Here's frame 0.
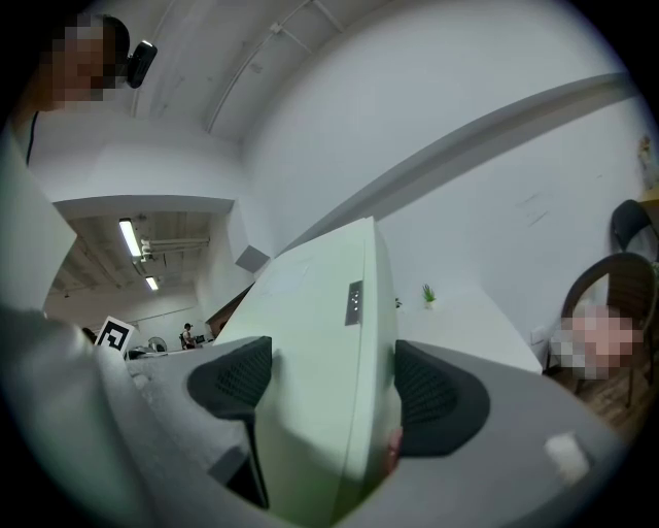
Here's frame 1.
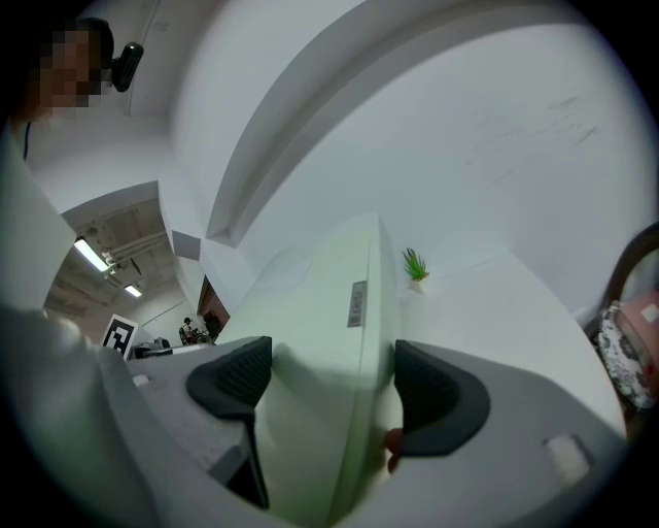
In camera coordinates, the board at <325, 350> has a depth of 8.5 centimeters.
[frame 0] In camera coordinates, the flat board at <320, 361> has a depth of 8.2 centimeters.
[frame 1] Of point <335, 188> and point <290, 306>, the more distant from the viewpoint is point <335, 188>.
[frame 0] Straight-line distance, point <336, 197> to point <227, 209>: 124.9 centimeters.
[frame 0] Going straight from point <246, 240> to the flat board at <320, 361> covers 138.1 centimeters.
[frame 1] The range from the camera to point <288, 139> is 50.5 centimeters.
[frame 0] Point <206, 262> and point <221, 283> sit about 111.7 centimeters from each other.
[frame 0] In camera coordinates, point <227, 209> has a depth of 140.1 centimeters.
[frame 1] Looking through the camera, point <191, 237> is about 82.9 centimeters away.
